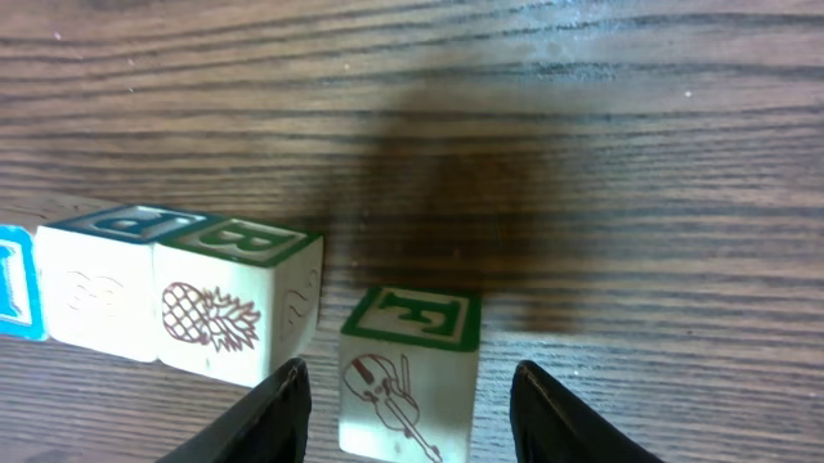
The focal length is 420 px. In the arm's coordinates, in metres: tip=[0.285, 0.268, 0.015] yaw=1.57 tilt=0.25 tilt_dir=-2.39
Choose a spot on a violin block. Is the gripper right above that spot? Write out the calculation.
Violin block: pixel (410, 332)
Spot straight below the gripper: (407, 382)
Gap right in the picture ≈ 0.001 m
Gap up in the picture ≈ 0.015 m
Picture right, in the arm's axes = (cos(yaw), sin(yaw)) = (cos(1.57), sin(1.57)) = (0.001, 1.000)
Picture up, in the arm's axes = (-sin(yaw), cos(yaw)) = (-1.000, 0.001)
Move = gap right · picture right + gap up · picture up = 0.001 · (0.001, 1.000) + 0.015 · (-1.000, 0.001) = (-0.015, 0.001) m
New position = tip + move = (0.285, 0.268) + (-0.015, 0.001) = (0.270, 0.269) m
Length of the move = √((-0.015)² + 0.001²) = 0.015 m
Lined up (within 0.02 m)? 0.015 < 0.02, so yes
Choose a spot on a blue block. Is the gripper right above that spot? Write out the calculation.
Blue block: pixel (21, 309)
Spot straight below the gripper: (407, 382)
Gap right in the picture ≈ -0.097 m
Gap up in the picture ≈ 0.012 m
Picture right, in the arm's axes = (cos(yaw), sin(yaw)) = (cos(1.57), sin(1.57)) = (0.001, 1.000)
Picture up, in the arm's axes = (-sin(yaw), cos(yaw)) = (-1.000, 0.001)
Move = gap right · picture right + gap up · picture up = -0.097 · (0.001, 1.000) + 0.012 · (-1.000, 0.001) = (-0.012, -0.097) m
New position = tip + move = (0.285, 0.268) + (-0.012, -0.097) = (0.273, 0.171) m
Length of the move = √((-0.012)² + (-0.097)²) = 0.098 m
Lined up (within 0.02 m)? 0.098 ≥ 0.02, so no
